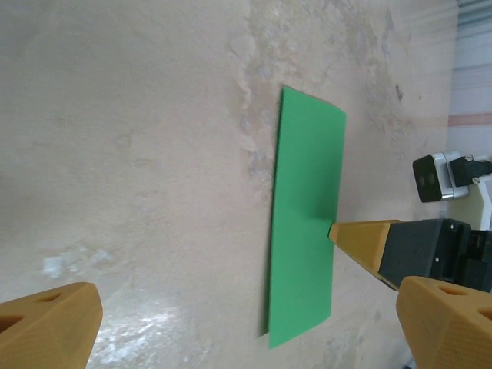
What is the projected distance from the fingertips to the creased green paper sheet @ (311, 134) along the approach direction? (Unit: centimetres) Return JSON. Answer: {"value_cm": 18.3}
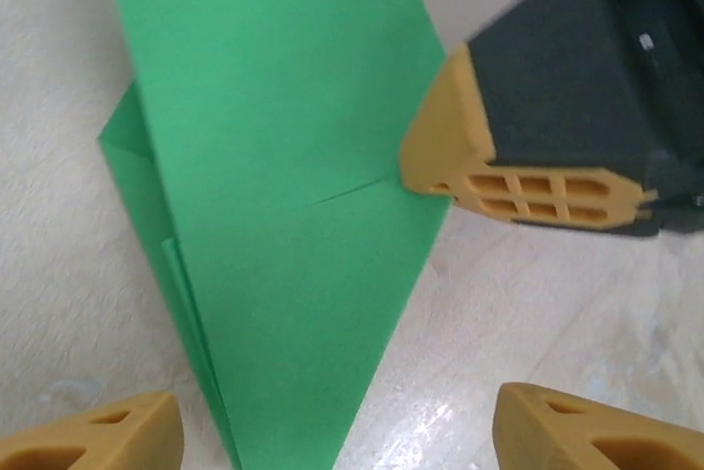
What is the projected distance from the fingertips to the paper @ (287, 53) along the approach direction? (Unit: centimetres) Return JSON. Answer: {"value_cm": 9.5}
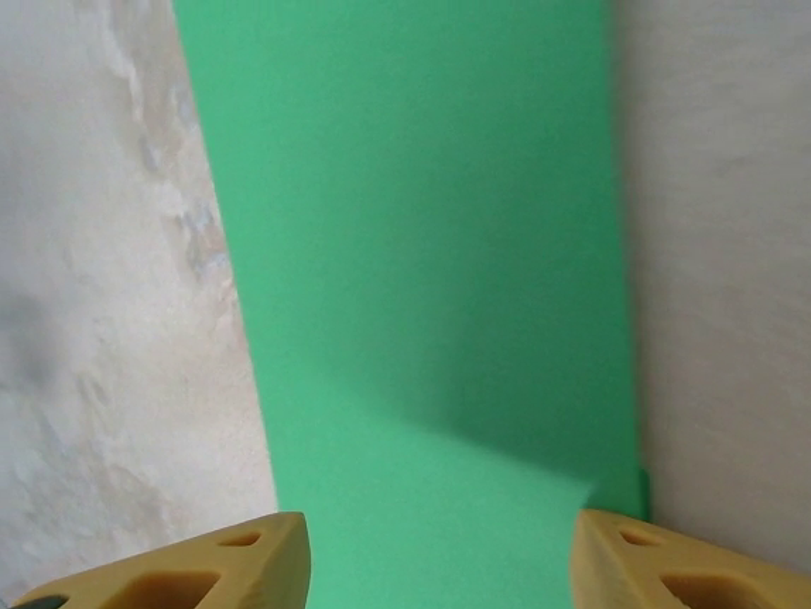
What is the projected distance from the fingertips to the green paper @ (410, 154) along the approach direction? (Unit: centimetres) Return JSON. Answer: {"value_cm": 3.3}
